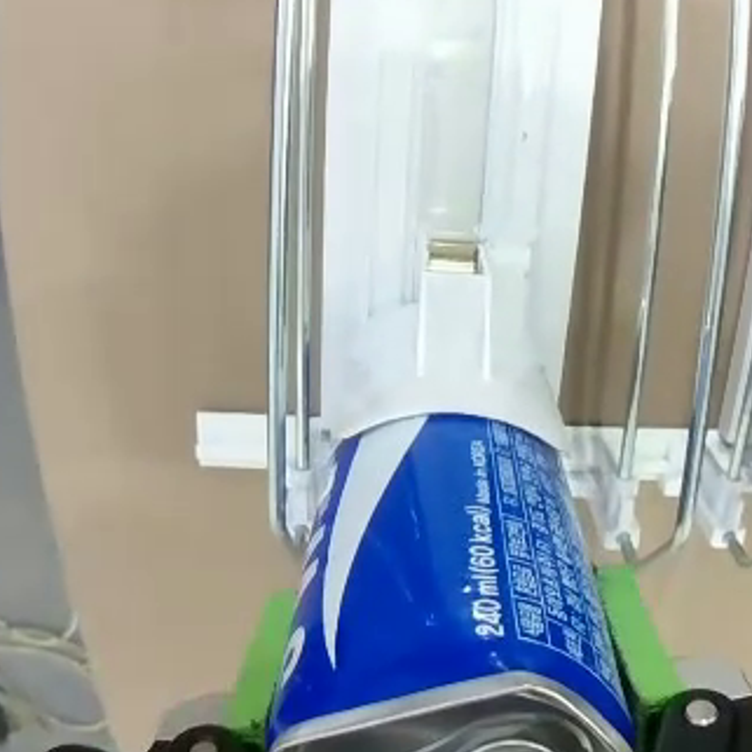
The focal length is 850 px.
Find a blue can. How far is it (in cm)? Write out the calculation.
Pixel: (439, 556)
Endpoints: (284, 657), (614, 657)
Size in pixels = 614 - 284 = 330 px
Actual size ≈ 4.5 cm
Depth = focal length · actual size / size in pixels = 850 · 4.5 / 330 = 11.6 cm
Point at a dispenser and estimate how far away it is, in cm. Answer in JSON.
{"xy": [490, 111], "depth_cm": 20.0}
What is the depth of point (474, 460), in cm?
13.9
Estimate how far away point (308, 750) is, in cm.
9.9
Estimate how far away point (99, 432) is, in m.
0.238
